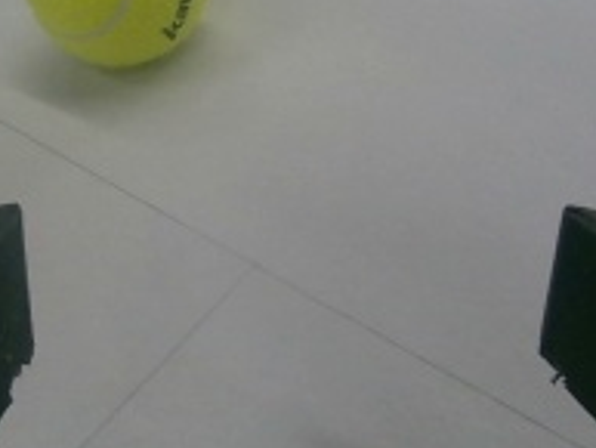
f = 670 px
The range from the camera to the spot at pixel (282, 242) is 19.1 centimeters.
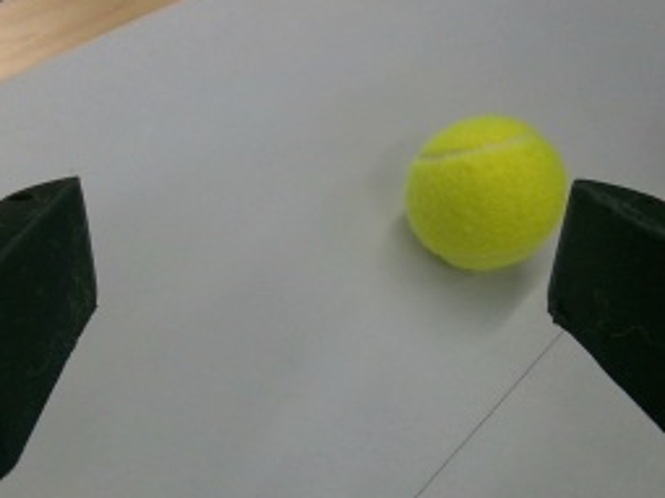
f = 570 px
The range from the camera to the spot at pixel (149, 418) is 21.1 centimeters.
